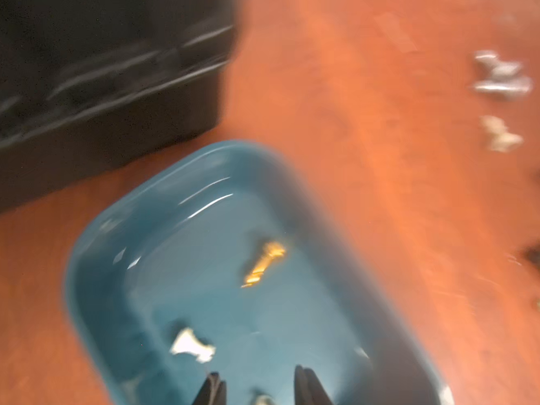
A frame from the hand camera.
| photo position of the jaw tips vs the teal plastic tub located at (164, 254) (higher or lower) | Lower. |
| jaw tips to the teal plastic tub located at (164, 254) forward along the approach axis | 13.1 centimetres. |
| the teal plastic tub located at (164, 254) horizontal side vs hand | Left. |
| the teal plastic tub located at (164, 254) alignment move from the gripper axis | Left: 8.4 centimetres and down: 4.0 centimetres. |
